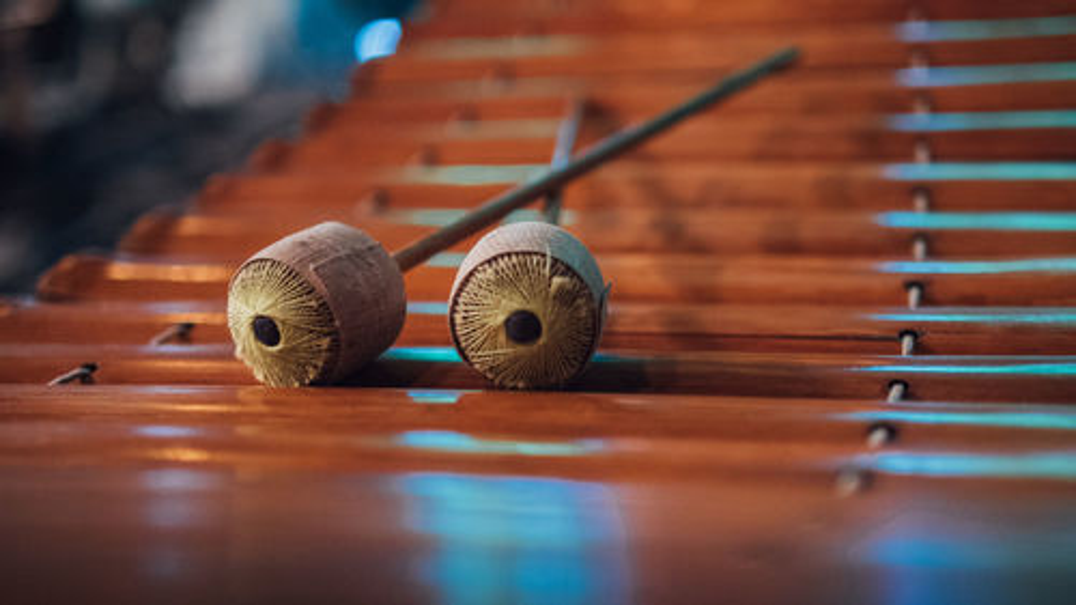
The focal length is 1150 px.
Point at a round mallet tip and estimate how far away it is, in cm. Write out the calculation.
Location: (315, 306)
Edges: (235, 345), (397, 268)
Size in the image = sqrt((397 - 235)^2 + (345 - 268)^2) = 179 px
Physical size ≈ 4.1 cm
Depth = focal length * physical size / size in the image = 1150 * 4.1 / 179 = 26.3 cm
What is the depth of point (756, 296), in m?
0.326
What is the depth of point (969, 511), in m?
0.210
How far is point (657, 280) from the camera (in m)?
0.334
